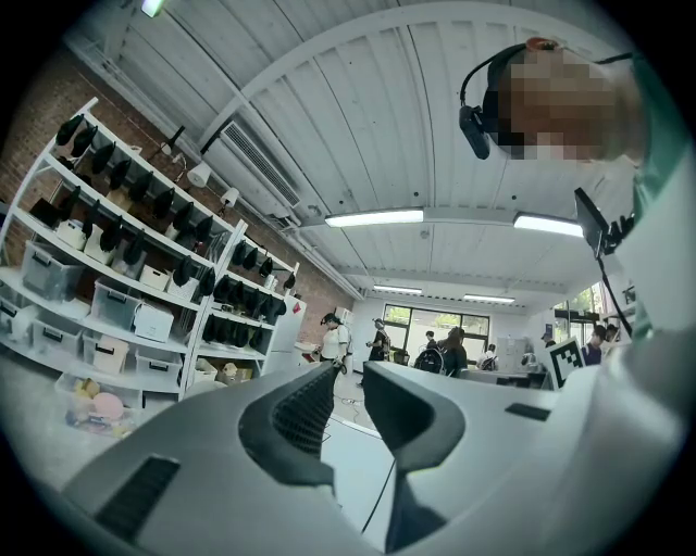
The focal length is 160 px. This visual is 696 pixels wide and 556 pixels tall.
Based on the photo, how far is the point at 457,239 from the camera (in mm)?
2378

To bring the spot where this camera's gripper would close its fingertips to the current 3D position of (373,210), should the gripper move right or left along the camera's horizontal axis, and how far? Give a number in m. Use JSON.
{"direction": "right", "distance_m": 0.297}

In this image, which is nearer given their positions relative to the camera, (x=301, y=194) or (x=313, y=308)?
(x=301, y=194)

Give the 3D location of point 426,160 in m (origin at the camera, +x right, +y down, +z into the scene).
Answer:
(0.828, -1.281, 1.403)

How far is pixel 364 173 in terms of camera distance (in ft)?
5.841

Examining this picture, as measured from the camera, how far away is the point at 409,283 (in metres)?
4.400

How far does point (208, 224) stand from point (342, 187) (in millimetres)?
1676

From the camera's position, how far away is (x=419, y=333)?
4704 mm

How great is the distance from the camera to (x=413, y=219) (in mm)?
1757

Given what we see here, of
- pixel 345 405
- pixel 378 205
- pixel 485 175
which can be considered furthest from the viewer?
pixel 345 405

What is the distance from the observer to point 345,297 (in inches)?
226.61

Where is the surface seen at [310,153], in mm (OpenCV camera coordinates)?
(-448, -1530, 1648)

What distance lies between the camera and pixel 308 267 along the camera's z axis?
3865mm

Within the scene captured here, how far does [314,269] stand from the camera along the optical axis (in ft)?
13.413

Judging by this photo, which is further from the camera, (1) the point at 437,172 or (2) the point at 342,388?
(2) the point at 342,388

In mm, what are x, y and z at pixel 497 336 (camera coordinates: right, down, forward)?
(4540, 1666, 3848)

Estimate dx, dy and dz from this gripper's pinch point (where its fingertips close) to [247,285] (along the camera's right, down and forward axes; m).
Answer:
(-1.191, -0.011, 1.651)

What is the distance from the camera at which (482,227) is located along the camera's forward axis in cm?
194.8

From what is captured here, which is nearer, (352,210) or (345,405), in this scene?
(352,210)

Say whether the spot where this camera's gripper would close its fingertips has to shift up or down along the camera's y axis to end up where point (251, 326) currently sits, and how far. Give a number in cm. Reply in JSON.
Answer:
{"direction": "down", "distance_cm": 52.1}

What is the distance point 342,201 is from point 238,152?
4.995ft

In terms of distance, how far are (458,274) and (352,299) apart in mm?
3678

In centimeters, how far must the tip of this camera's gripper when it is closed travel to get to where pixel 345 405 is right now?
356.6

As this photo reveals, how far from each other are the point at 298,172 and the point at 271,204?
26.96 inches

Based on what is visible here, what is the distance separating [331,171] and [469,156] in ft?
5.179

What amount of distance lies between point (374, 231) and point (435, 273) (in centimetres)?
189.8

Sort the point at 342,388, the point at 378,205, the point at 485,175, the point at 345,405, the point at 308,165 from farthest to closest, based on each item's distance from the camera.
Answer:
the point at 342,388 → the point at 345,405 → the point at 378,205 → the point at 308,165 → the point at 485,175
